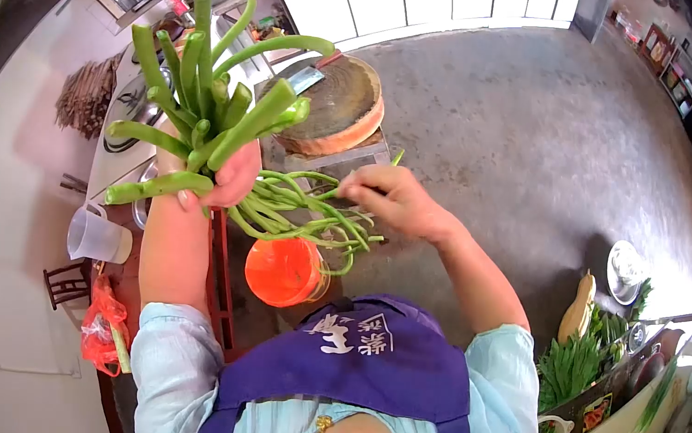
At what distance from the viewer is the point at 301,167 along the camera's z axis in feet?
2.917

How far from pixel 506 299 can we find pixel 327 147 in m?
0.634

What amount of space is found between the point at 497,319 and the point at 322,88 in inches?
31.24

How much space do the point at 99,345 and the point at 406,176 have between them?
127.6 centimetres

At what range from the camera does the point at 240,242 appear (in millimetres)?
1681

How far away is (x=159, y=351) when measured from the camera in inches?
8.20

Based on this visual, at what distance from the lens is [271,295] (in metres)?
1.172

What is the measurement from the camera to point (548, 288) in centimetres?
115.1

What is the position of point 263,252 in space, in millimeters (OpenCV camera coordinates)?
(-350, 151, 1165)

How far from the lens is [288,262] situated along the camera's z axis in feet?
4.056

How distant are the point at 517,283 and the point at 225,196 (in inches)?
55.52

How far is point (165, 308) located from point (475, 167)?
5.174 feet

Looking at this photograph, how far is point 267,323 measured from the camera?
1.409 m

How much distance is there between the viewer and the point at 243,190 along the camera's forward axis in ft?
0.622

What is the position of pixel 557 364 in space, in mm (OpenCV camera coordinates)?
(902, 573, 813)

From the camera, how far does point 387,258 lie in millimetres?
1400

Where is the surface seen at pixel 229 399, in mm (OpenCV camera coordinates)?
(-104, 167, 205)

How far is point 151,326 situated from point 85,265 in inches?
82.51
